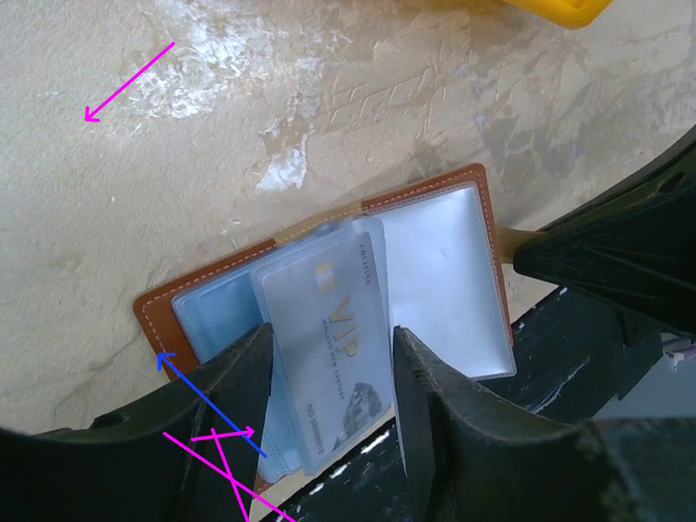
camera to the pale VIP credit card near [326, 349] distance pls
6.6 inches
